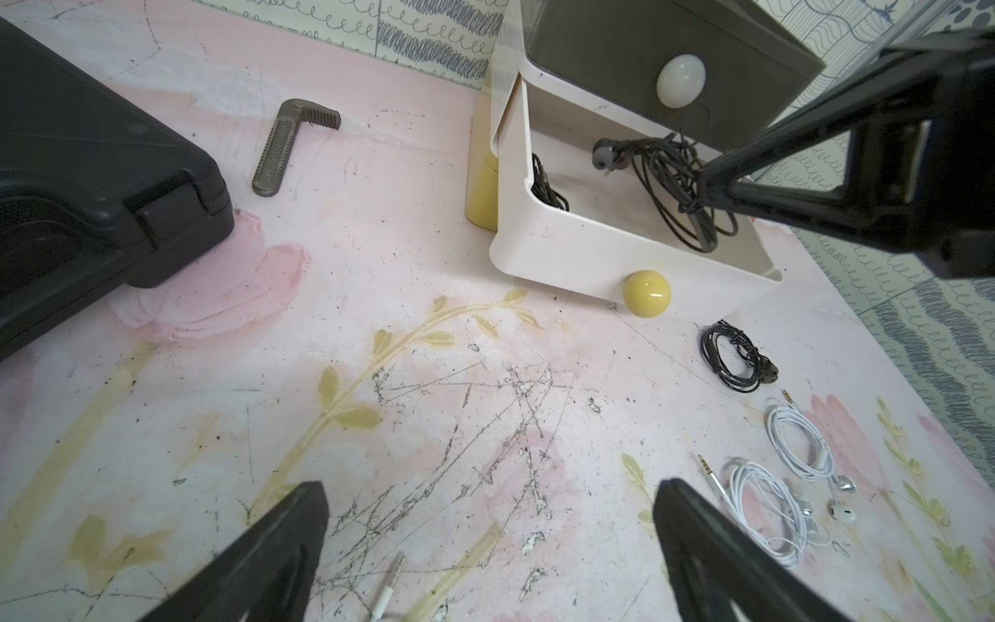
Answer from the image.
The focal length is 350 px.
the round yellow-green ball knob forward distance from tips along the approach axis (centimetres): 13.6
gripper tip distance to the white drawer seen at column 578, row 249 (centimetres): 15.2
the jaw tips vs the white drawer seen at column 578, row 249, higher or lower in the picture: lower
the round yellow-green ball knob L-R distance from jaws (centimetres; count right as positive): 9.8
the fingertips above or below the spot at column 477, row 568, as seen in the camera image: above
